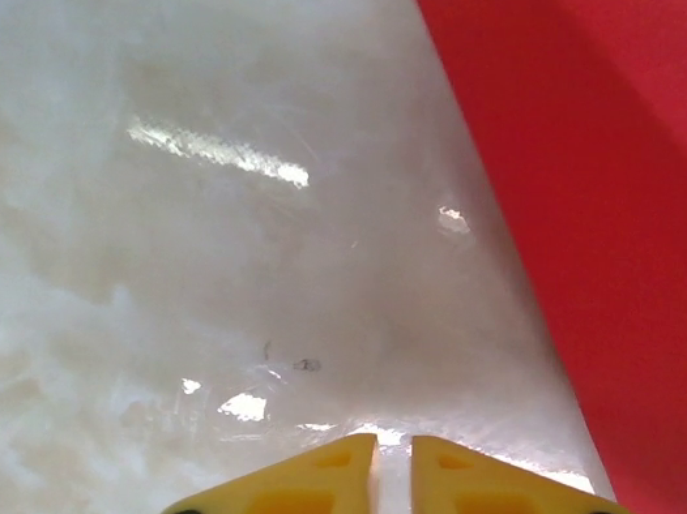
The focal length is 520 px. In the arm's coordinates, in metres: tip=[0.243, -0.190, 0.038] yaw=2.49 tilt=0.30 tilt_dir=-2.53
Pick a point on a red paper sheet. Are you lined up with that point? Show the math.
Red paper sheet: pixel (664, 222)
Where the gripper would land: (385, 396)
Offset right in the image ≈ 0.058 m
Offset up in the image ≈ 0.042 m
Image right, in the arm's axes = (cos(yaw), sin(yaw)) = (cos(2.49), sin(2.49)) = (-0.795, 0.606)
Image up, in the arm's axes = (-sin(yaw), cos(yaw)) = (-0.606, -0.795)
Move = offset right × image right + offset up × image up = 0.058 × (-0.795, 0.606) + 0.042 × (-0.606, -0.795) = (-0.072, 0.002) m
New position = tip + move = (0.243, -0.190) + (-0.072, 0.002) = (0.171, -0.188) m
Length of the move = √((-0.072)² + 0.002²) = 0.072 m
Lined up (within 0.02 m)? 0.072 ≥ 0.02, so no
